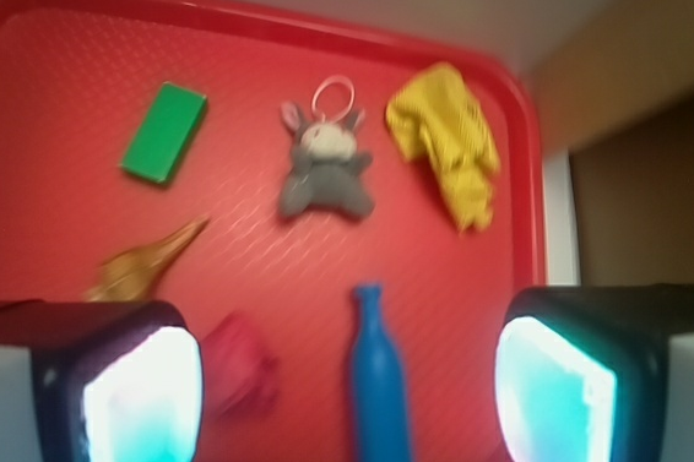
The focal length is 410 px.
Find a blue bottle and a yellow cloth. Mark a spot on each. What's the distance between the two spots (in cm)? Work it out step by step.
Blue bottle: pixel (379, 378), depth: about 22.4 cm
Yellow cloth: pixel (446, 141), depth: about 26.0 cm
Difference in the image plane: about 14.4 cm
Depth difference = 26.0 - 22.4 = 3.6 cm
Distance = sqrt(difference in the image plane^2 + depth difference^2) = sqrt(14.4^2 + 3.6^2) = 14.8 cm
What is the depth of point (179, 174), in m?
0.257
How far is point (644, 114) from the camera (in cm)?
22.3
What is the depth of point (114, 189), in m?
0.248
